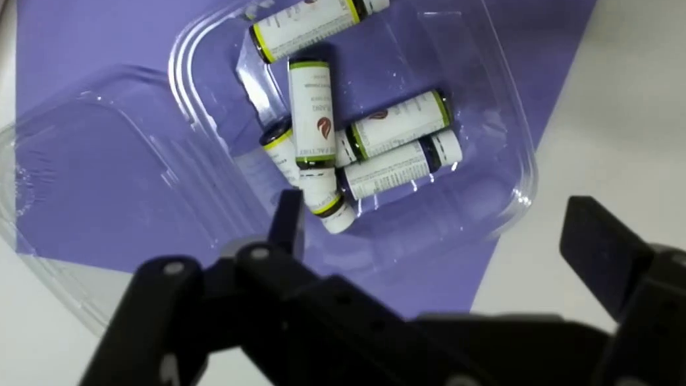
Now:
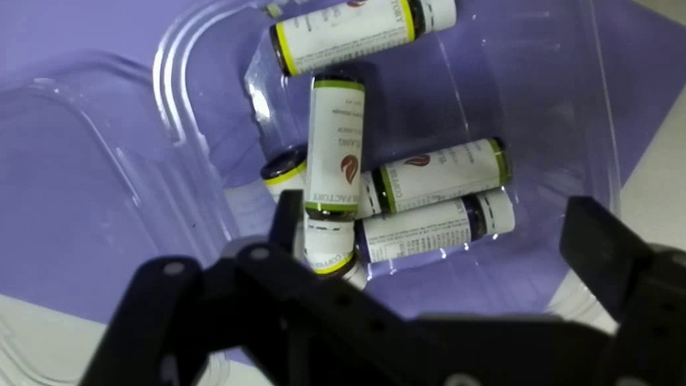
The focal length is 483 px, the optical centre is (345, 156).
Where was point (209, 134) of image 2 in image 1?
[215, 115]
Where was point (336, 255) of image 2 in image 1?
[327, 197]
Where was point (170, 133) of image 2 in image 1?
[186, 117]
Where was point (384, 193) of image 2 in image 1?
[356, 144]
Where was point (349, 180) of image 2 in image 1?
[325, 135]
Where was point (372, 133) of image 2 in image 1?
[340, 98]
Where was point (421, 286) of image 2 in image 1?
[401, 215]
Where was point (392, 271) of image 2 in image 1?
[376, 206]
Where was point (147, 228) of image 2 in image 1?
[179, 196]
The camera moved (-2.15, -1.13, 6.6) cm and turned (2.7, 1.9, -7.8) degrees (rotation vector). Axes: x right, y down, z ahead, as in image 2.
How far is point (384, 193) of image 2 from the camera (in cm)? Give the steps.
In image 1: (356, 144)
Lens distortion: small
Without the rotation = (356, 144) rotated by (-2.7, -1.9, 7.8) degrees = (340, 167)
Shift in x = 340 − 384 = -44 px
Pixels from centre = 340 − 345 = -5 px
Depth = (focal length × move right − pixels from centre × move ahead) / shift = (483 × (-2.15) − (-5) × 6.6) / (-44) = (-1038.45 − (-33)) / (-44) = -1005.45 / (-44) = 22.9 cm
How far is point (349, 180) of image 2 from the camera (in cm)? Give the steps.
In image 1: (325, 135)
Lens distortion: small
Without the rotation = (325, 135) rotated by (-2.7, -1.9, 7.8) degrees = (310, 154)
Shift in x = 310 − 349 = -39 px
Pixels from centre = 310 − 345 = -35 px
Depth = (focal length × move right − pixels from centre × move ahead) / shift = (483 × (-2.15) − (-35) × 6.6) / (-39) = (-1038.45 − (-231)) / (-39) = -807.45 / (-39) = 20.7 cm
